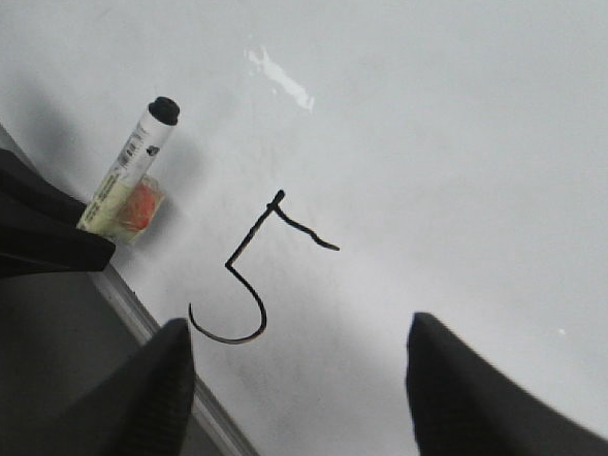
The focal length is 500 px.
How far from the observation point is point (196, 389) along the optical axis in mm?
325

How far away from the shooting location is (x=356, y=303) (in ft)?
0.91

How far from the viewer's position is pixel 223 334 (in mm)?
318

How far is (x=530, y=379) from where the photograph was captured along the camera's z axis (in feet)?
0.78

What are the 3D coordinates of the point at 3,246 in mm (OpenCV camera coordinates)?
(-149, 9, 253)

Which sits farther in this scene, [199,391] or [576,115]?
[199,391]

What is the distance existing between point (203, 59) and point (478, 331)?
22.7 cm

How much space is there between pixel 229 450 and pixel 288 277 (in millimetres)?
112

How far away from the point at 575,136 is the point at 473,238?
6.3 centimetres

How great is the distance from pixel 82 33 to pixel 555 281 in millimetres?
352

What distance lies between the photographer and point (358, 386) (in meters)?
0.28

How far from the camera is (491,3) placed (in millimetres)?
239

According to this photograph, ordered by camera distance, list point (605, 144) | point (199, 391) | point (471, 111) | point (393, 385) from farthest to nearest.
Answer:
point (199, 391) > point (393, 385) > point (471, 111) > point (605, 144)

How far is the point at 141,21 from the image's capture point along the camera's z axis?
34.2cm

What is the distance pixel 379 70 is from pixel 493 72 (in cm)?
5.8

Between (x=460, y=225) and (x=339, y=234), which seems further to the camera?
(x=339, y=234)

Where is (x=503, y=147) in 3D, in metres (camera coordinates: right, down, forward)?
(0.094, -0.038, 0.239)

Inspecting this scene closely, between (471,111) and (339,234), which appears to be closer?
(471,111)

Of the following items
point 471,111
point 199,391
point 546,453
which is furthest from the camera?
point 199,391

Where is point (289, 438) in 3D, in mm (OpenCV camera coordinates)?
(-8, 122, 298)

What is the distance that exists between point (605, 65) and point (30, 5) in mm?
404

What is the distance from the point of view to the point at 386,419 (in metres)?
0.27

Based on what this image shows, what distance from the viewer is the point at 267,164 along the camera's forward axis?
30.0 cm
